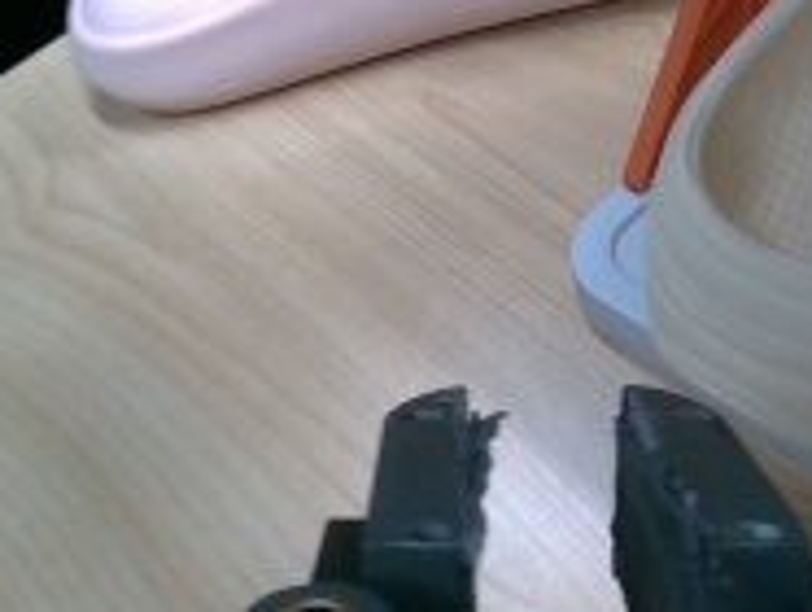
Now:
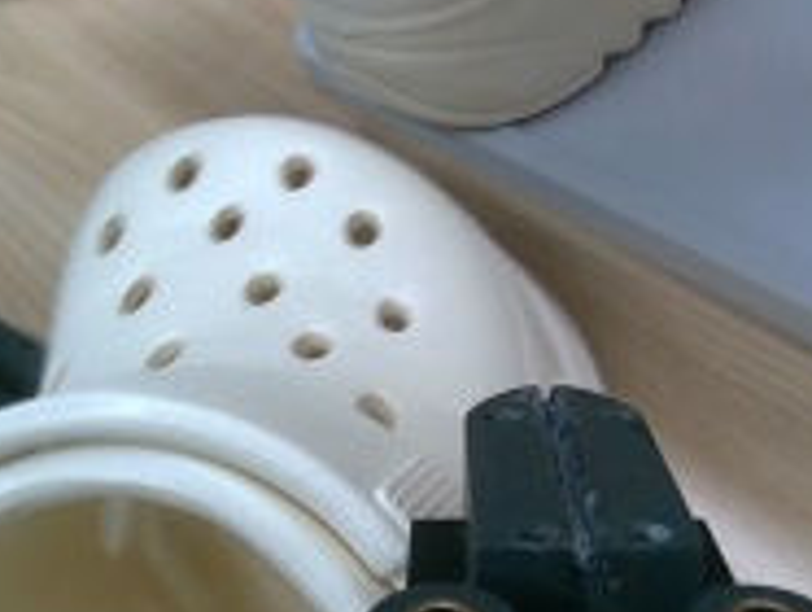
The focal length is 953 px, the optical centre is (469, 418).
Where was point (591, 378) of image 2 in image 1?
out of view
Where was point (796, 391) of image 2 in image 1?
out of view
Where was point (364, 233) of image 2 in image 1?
out of view
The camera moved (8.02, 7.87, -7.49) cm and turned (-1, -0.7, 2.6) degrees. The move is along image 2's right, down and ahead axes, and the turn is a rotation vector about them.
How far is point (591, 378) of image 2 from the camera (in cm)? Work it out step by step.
Same point in image 1: out of view, so can't triangulate
Estimated depth ~ 20.7 cm
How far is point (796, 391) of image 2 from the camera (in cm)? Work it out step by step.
Same point in image 1: out of view, so can't triangulate
Estimated depth ~ 20.0 cm
